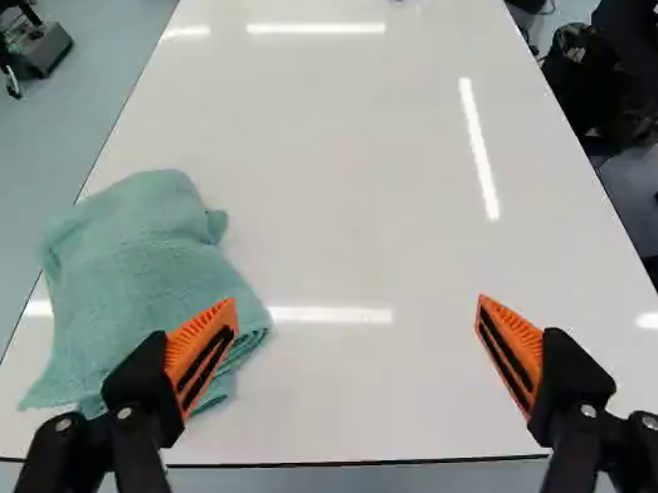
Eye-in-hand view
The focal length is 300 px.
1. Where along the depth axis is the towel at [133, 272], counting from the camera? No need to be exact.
10 in
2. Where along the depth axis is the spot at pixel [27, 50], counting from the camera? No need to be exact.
65 in
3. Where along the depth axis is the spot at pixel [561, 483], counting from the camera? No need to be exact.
3 in
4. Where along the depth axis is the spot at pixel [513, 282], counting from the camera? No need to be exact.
11 in
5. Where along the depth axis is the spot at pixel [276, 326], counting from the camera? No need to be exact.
11 in
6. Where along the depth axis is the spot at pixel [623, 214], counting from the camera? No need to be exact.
44 in
